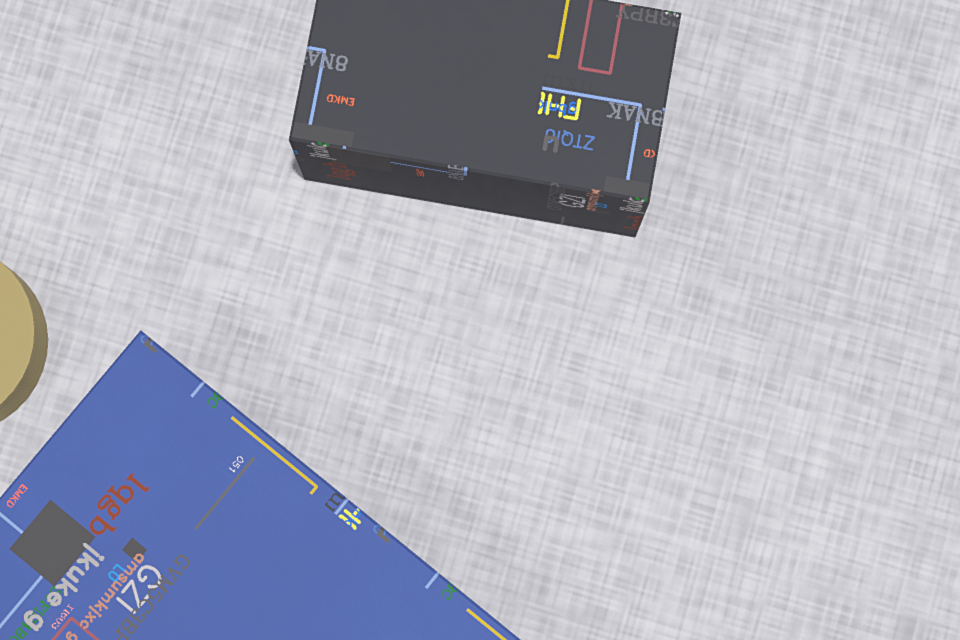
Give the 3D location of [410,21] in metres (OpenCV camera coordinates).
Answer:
(-0.019, -0.083, 0.551)

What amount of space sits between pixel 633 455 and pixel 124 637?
15.7 cm

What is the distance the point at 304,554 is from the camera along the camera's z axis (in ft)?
1.779

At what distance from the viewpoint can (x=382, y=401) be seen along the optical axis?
1.927 feet

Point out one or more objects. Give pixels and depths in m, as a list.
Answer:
- box [490,104]: 0.547 m

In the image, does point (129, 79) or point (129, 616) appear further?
point (129, 79)

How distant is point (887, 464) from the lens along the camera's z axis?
585 millimetres

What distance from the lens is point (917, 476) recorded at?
58.4cm

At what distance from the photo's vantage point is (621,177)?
0.544 metres

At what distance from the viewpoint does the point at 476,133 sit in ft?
1.792

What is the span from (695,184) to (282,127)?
126 mm

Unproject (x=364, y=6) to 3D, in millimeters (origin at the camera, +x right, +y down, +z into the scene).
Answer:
(-32, -87, 552)

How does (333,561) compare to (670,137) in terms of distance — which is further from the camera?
(670,137)

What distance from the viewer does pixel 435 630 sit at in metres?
0.539

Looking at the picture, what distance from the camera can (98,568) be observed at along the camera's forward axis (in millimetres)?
542

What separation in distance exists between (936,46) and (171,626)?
11.27 inches

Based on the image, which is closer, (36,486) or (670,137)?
(36,486)

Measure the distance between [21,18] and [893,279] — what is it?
276 mm
